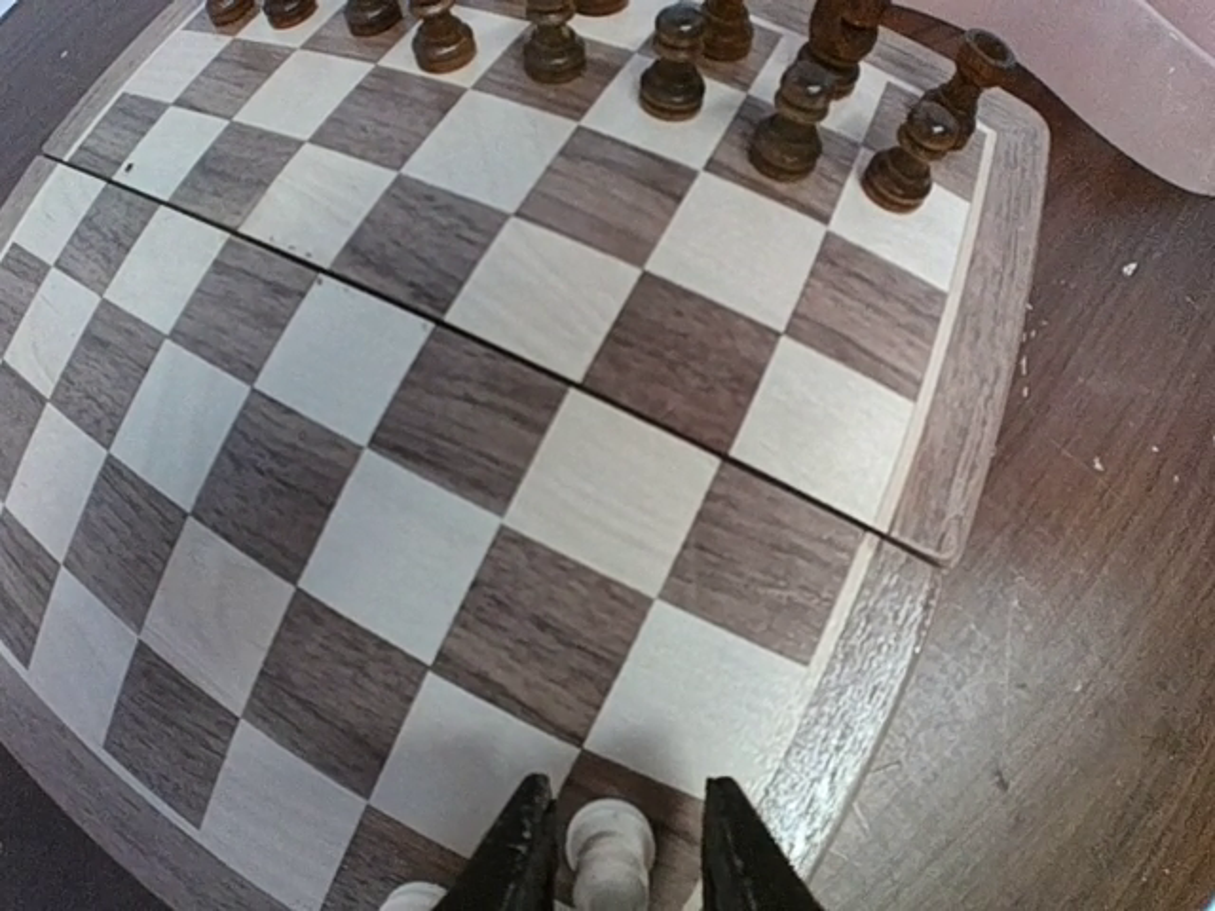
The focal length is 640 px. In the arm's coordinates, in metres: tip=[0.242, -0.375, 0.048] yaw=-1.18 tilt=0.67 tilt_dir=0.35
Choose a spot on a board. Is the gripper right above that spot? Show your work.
Board: pixel (475, 418)
Going straight down, the gripper lands at: (630, 789)
Offset right in the image ≈ -0.030 m
Offset up in the image ≈ 0.067 m
Image right, in the arm's axes = (cos(yaw), sin(yaw)) = (cos(-1.18), sin(-1.18)) = (0.381, -0.925)
Image up, in the arm's axes = (-sin(yaw), cos(yaw)) = (0.925, 0.381)
Move = offset right × image right + offset up × image up = -0.030 × (0.381, -0.925) + 0.067 × (0.925, 0.381) = (0.051, 0.053) m
New position = tip + move = (0.242, -0.375) + (0.051, 0.053) = (0.293, -0.322) m
Length of the move = √(0.051² + 0.053²) = 0.074 m
Lined up (within 0.02 m)? 0.074 ≥ 0.02, so no
